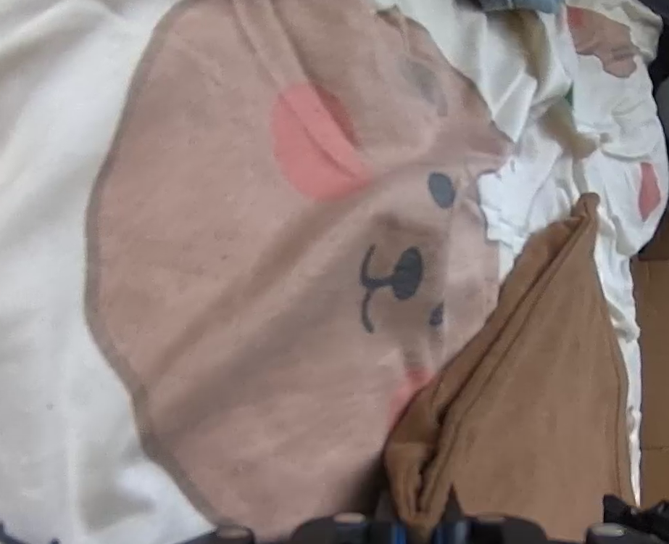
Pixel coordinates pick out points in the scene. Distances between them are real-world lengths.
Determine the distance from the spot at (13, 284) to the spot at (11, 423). around 22 mm
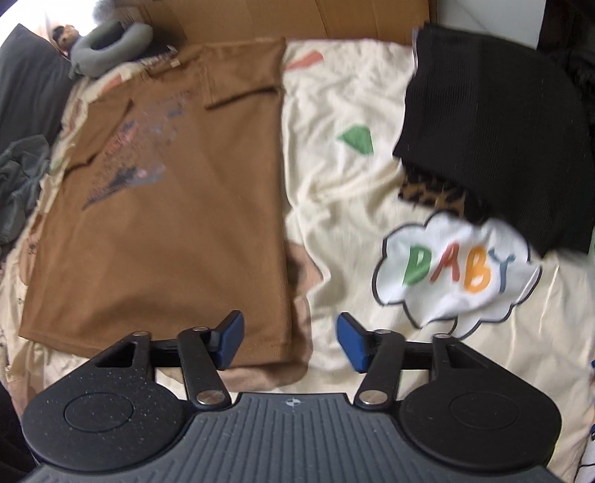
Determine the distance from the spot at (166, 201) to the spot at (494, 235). around 391 mm
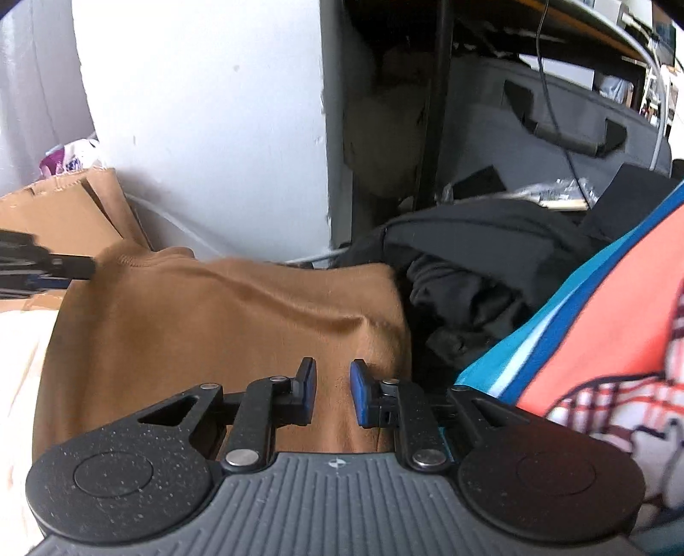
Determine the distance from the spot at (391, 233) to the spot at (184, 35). around 235 mm
